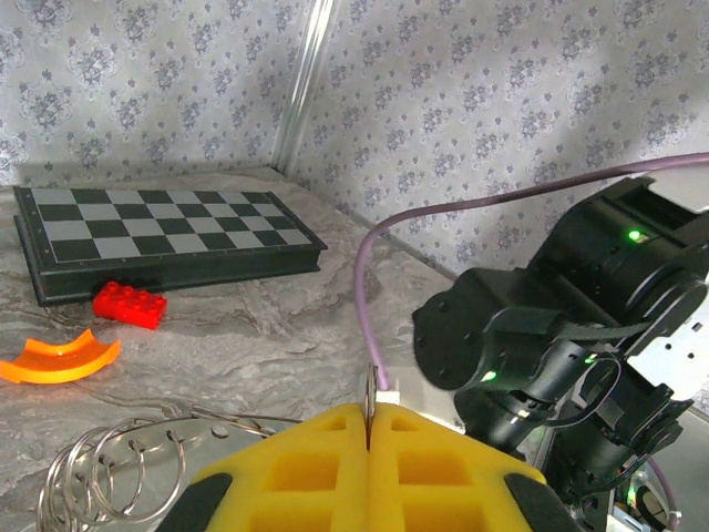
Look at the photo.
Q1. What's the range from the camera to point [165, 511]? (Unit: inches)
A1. About 12.0 in

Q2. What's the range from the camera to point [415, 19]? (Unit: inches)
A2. About 31.3 in

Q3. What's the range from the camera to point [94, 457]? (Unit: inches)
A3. About 12.4 in

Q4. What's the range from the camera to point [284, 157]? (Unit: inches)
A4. About 40.1 in

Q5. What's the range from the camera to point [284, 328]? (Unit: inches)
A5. About 20.8 in

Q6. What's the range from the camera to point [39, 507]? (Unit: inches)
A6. About 11.4 in

